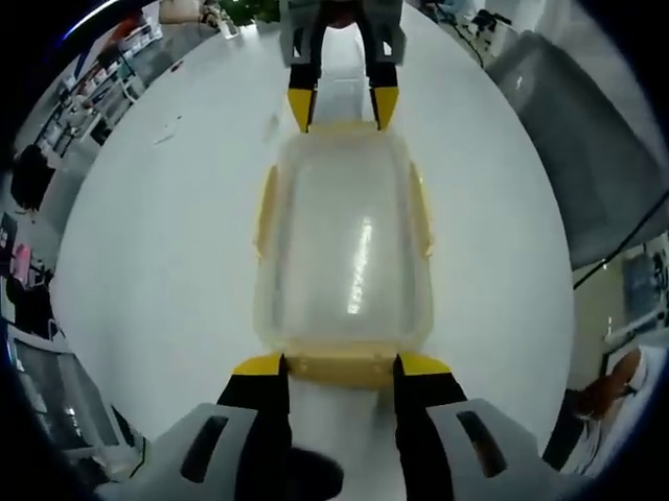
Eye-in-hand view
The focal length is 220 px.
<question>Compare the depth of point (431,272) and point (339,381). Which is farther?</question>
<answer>It would be point (431,272).</answer>
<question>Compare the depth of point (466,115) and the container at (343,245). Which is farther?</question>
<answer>It would be point (466,115).</answer>
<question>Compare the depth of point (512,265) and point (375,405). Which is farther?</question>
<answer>It would be point (512,265).</answer>
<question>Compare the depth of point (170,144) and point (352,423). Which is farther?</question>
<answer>It would be point (170,144).</answer>
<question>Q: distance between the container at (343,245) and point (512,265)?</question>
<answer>Estimated: 15.6 centimetres.</answer>
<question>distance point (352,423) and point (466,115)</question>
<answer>Roughly 36.1 centimetres.</answer>
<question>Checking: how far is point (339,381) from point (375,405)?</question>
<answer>Best guess: 6.0 centimetres.</answer>
